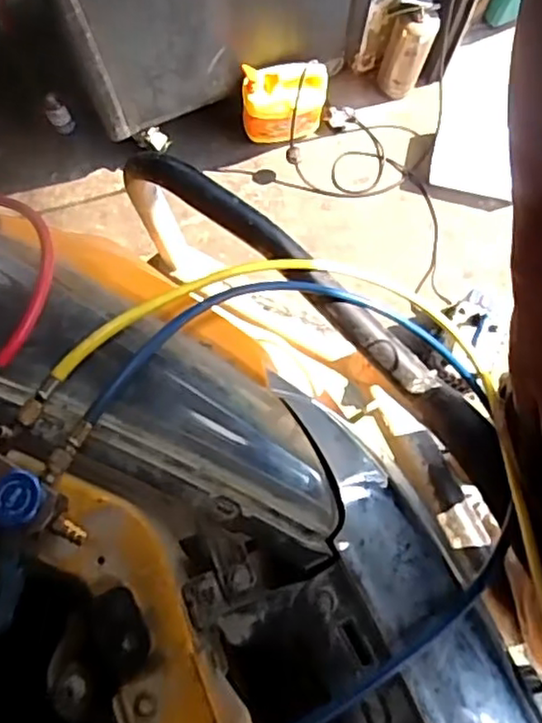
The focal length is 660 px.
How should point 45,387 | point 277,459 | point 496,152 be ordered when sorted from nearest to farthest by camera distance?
point 45,387, point 277,459, point 496,152

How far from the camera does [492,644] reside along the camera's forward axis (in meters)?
0.592

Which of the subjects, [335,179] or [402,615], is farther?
[335,179]

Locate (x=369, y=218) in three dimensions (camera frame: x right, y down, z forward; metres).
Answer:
(0.243, -0.351, 1.563)

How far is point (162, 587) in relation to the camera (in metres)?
0.517

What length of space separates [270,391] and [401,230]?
1029mm

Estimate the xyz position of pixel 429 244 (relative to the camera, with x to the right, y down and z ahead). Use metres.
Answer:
(0.385, -0.285, 1.557)

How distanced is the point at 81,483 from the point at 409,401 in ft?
1.366

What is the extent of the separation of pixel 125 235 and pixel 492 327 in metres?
0.851

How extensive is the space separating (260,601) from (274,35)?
3.676ft

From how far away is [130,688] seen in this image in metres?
0.495

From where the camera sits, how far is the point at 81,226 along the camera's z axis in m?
1.543

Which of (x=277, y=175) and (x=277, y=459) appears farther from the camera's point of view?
(x=277, y=175)

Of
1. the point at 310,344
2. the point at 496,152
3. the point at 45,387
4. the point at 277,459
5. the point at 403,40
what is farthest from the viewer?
the point at 496,152

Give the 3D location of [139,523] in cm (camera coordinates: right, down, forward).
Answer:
(-9.6, 11.4, 52.6)

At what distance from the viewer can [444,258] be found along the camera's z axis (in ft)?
5.111

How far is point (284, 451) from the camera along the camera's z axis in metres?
0.582

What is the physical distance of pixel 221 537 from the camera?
1.828 feet

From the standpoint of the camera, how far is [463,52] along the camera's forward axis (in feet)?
4.739

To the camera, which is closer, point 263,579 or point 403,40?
point 263,579

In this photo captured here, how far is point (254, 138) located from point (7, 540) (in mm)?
1232

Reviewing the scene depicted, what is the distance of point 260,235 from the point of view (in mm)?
829

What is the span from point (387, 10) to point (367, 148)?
0.349m
